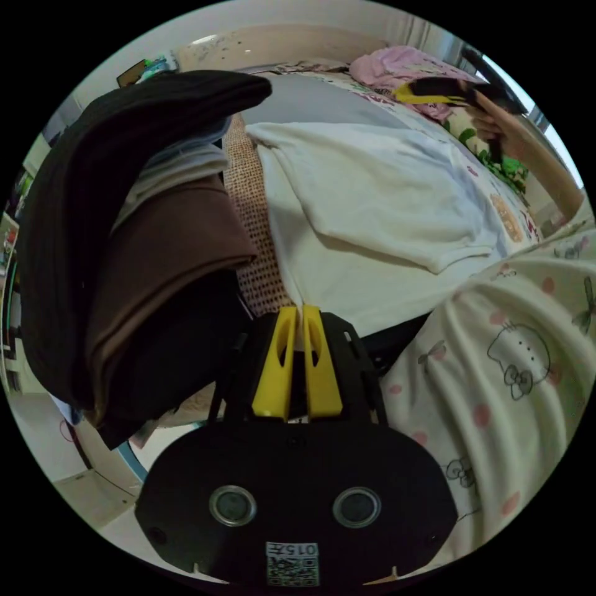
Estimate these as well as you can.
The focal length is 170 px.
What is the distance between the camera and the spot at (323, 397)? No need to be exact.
7 cm
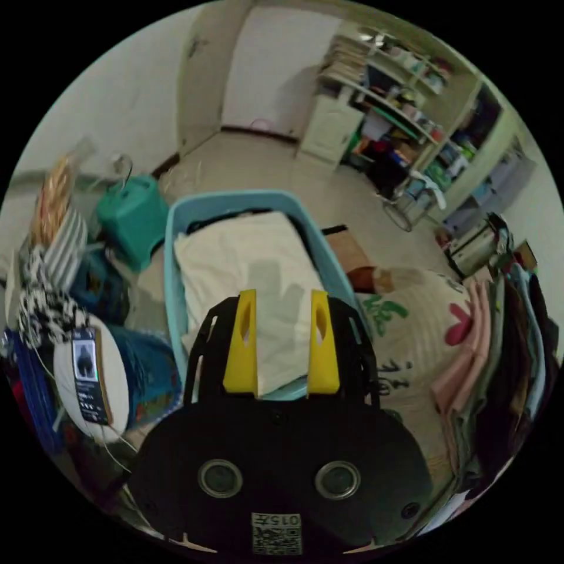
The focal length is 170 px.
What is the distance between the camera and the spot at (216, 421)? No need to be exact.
4 cm
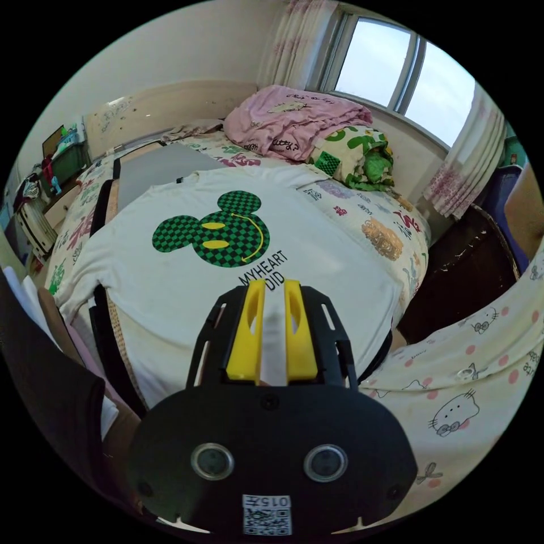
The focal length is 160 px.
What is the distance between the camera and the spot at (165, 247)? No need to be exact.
33 cm
